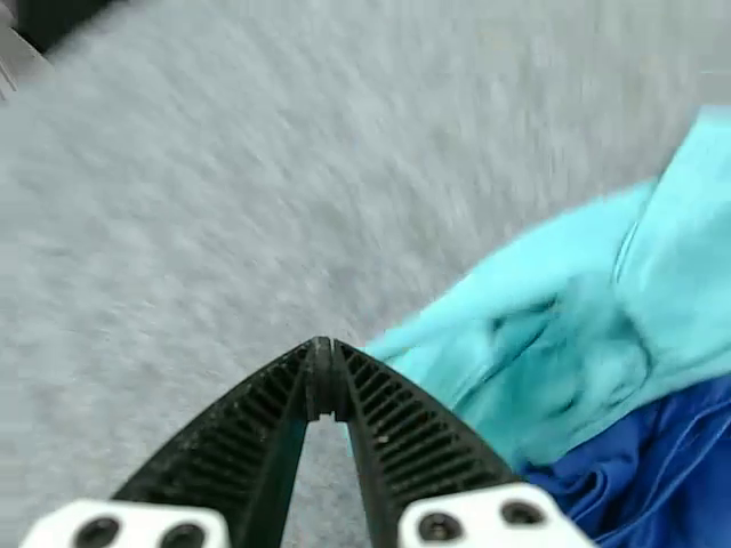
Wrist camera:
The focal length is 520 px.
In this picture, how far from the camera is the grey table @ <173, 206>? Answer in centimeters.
28.5 cm.
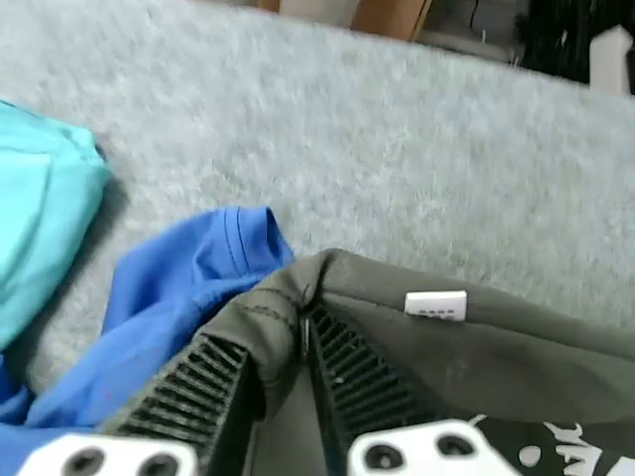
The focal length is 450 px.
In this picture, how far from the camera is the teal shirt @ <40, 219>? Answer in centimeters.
21.6 cm.
